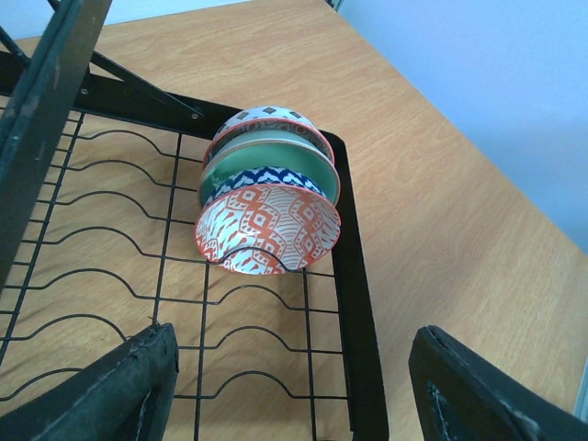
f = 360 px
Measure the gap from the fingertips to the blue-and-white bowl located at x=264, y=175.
Approximately 17.7cm.
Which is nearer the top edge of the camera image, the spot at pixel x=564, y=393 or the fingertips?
The fingertips.
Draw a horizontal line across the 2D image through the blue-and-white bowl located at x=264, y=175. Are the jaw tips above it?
No.
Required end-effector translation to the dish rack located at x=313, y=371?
1.7cm to the right, 19.0cm down, 15.6cm forward.
